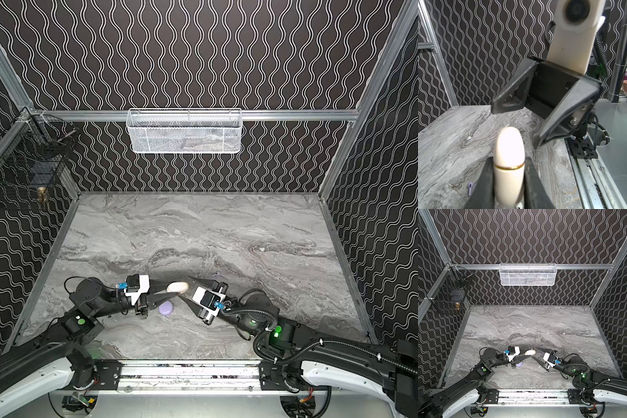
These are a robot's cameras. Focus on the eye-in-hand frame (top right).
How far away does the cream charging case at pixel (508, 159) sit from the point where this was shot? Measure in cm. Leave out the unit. 7.4
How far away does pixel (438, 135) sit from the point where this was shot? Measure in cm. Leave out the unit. 54.0
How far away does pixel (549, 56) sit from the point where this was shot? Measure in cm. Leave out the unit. 15.5
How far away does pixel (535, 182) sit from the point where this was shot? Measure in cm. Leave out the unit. 6.9
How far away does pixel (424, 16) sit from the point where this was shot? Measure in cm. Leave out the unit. 60.0
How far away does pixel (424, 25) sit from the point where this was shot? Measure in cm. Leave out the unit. 61.5
